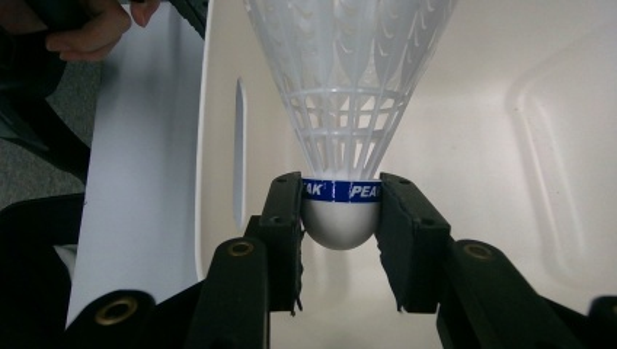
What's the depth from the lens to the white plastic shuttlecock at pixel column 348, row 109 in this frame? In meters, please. About 0.083 m.
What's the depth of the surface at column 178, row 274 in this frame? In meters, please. About 0.248 m.
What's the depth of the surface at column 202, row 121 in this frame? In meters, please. About 0.119 m.
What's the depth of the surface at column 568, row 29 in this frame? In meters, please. About 0.220 m.
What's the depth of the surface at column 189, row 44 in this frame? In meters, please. About 0.306 m.
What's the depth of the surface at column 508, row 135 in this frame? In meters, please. About 0.267 m.
